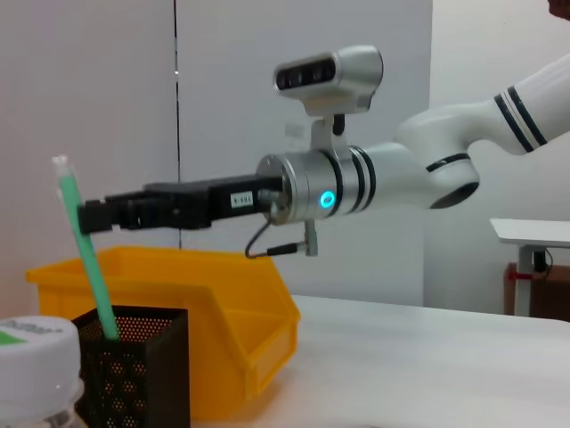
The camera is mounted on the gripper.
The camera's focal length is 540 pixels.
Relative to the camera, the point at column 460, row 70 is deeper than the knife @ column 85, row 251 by 214.8 cm.
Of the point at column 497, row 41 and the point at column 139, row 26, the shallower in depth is the point at column 139, row 26.
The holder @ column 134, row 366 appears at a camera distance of 34.0 cm.
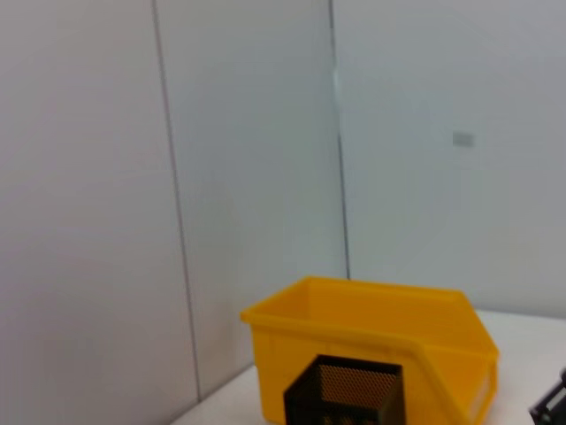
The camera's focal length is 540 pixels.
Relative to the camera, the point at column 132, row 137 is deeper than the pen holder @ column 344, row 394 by 9.0 cm.
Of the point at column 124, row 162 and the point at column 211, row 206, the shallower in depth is the point at column 124, row 162.
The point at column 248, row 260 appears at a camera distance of 69.3 cm.
